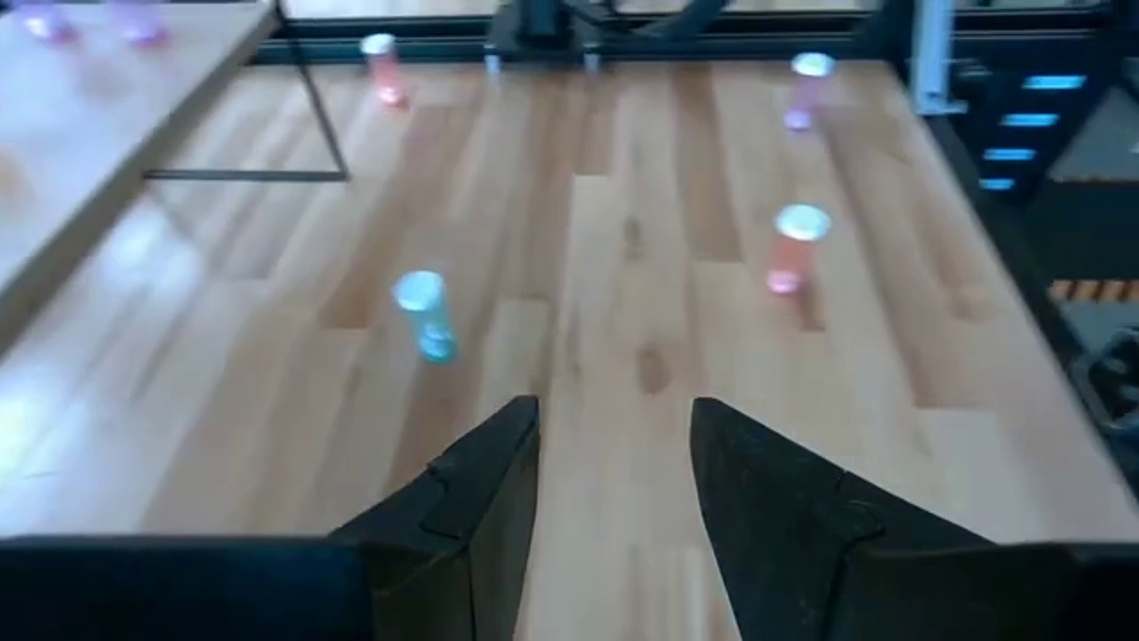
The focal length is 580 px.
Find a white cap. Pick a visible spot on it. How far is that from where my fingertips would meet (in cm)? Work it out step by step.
Where the fingertips would meet: at (626, 426), depth: about 11.0 cm
White cap: at (801, 221), depth: about 36.1 cm
Ahead = object depth - fingertip depth = 36.1 - 11.0 = 25.1 cm
Right of the fingertips: about 13.3 cm
Down from the fingertips: about -8.4 cm
Distance = sqrt(ahead^2 + right^2 + down^2) = sqrt(25.1^2 + 13.3^2 + (-8.4)^2) = 29.6 cm
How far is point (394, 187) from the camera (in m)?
0.50
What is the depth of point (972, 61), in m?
0.60
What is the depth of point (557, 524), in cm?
30.9
